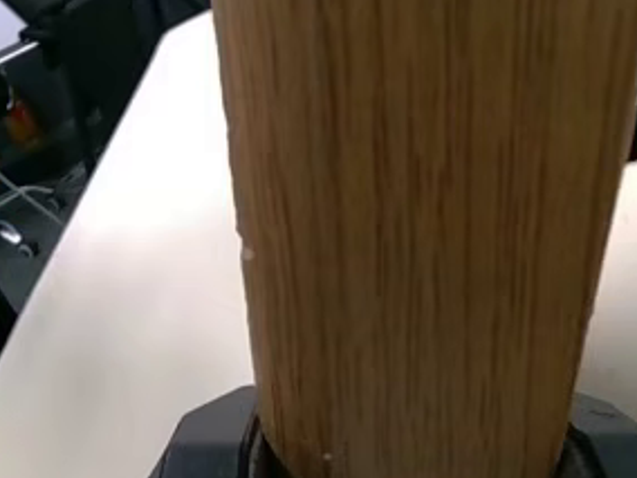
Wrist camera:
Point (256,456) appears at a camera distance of 0.078 m.
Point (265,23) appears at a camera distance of 0.062 m.
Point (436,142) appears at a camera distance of 0.064 m.
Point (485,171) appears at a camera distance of 0.064 m.
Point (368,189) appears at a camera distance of 0.065 m.
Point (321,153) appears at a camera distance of 0.065 m.
